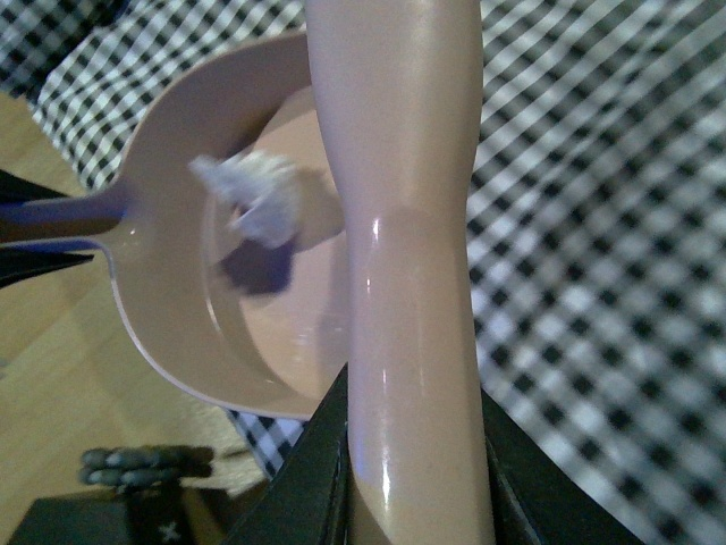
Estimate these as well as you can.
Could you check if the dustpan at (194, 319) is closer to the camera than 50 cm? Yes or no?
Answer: yes
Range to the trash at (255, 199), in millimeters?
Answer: I'd say 212 mm.
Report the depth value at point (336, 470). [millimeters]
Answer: Its depth is about 70 mm.
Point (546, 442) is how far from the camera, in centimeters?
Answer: 19.3 cm.
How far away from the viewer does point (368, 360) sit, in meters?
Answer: About 0.078 m from the camera.
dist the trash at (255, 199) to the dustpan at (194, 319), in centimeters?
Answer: approx 7.0 cm
